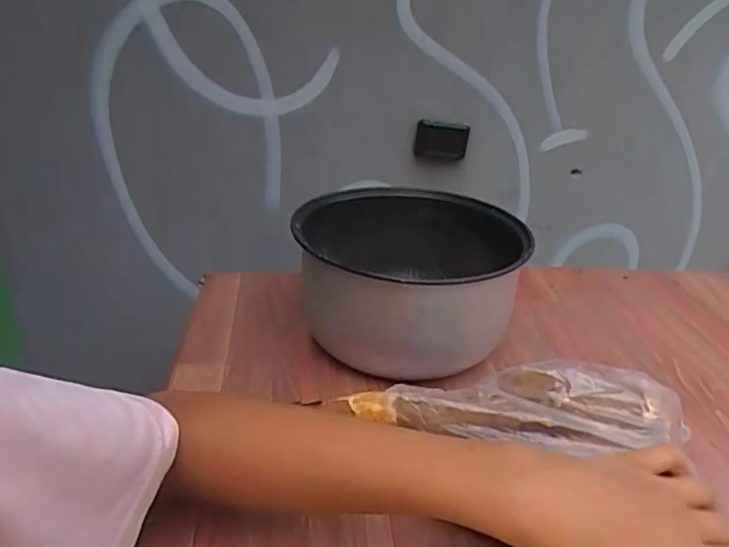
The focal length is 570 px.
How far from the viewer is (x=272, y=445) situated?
13.14 inches

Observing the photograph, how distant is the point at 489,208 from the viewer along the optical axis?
0.617 m

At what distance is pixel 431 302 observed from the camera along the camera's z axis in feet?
1.518

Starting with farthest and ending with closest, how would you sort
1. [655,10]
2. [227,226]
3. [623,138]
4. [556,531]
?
[227,226], [623,138], [655,10], [556,531]

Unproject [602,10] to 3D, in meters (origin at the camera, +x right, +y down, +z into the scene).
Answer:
(0.333, -0.368, 0.779)

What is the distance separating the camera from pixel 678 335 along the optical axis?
0.613 m

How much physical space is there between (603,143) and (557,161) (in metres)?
0.078

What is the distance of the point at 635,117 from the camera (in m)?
0.871

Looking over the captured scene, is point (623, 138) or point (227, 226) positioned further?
point (227, 226)

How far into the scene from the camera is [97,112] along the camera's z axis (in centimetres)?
118.7

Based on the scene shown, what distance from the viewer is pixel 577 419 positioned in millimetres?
380

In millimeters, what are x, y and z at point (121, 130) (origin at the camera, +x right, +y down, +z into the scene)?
(-478, -283, 1178)

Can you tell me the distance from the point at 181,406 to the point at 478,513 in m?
0.195

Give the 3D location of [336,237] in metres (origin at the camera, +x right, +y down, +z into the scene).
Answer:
(-0.032, -0.043, 0.689)

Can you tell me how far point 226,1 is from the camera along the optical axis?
3.164 ft

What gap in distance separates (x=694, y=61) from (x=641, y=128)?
117mm

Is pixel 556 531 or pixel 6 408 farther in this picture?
pixel 556 531

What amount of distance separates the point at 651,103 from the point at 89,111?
1058 mm

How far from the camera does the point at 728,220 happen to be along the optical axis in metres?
0.987

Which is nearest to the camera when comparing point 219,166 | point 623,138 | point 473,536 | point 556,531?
point 556,531

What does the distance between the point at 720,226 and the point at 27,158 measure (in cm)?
150.0

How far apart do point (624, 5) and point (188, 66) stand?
68.3 cm

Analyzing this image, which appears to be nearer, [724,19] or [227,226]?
[724,19]
